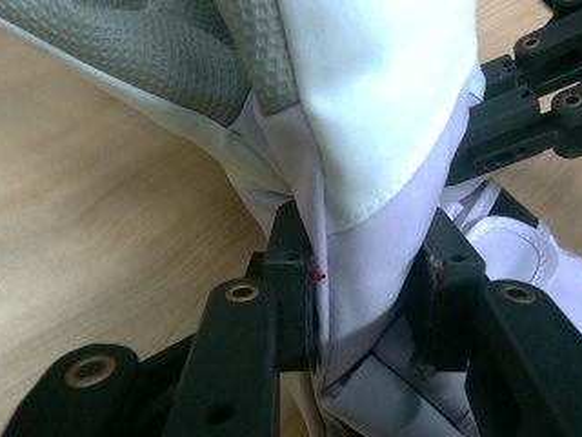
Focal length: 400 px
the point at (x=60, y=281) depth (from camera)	139 mm
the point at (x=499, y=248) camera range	99 mm
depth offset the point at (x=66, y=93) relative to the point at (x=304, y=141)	97 mm
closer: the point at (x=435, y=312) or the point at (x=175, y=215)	the point at (x=435, y=312)
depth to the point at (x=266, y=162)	91 mm
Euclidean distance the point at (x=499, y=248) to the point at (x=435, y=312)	37 mm
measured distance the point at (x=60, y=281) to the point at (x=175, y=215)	44 mm
